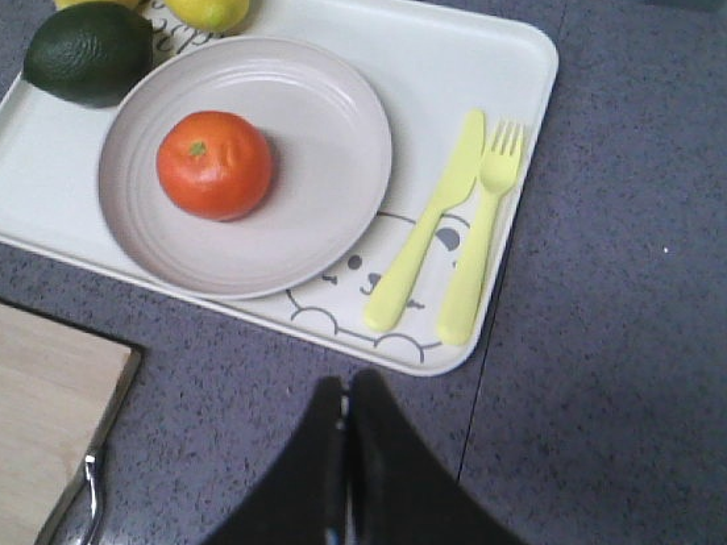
> what depth is the point at (249, 112) at
Answer in inches. Roughly is fine.
The scene depth at the point at (249, 112) is 18 in.
> how far between the point at (248, 44) and the point at (555, 325)
Answer in inches. Roughly is fine.
From the point at (248, 44) to the point at (555, 325) it is 11 in.
> how far the point at (194, 525) from the point at (214, 292)
Answer in inches. Roughly is fine.
A straight line from the point at (194, 525) to the point at (214, 292) would be 5 in long.
> What's the camera's distance to the point at (214, 292)? Answer in inches. Roughly is fine.
The distance from the camera to the point at (214, 292) comes out to 16 in.
> Next, the distance between the point at (307, 23) and the point at (294, 113). Answer in inches. Roughly is fine.
The distance of the point at (307, 23) from the point at (294, 113) is about 3 in.
> Which is the more faraway one, the point at (307, 23) or the point at (194, 525)?
Out of the point at (307, 23) and the point at (194, 525), the one further from the camera is the point at (307, 23).
